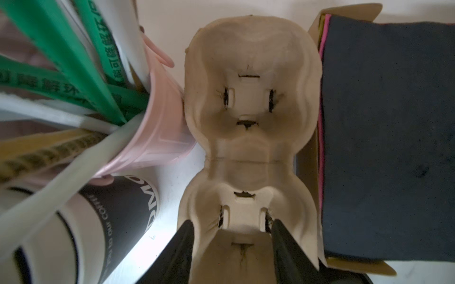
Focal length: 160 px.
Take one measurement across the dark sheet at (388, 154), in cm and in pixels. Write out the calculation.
Actual size ≈ 19.2 cm
Edges: (388, 24), (388, 259)
Size in the image = 259 − 24 = 235 px
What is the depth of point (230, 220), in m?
0.14
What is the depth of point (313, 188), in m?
0.14
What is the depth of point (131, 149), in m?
0.08
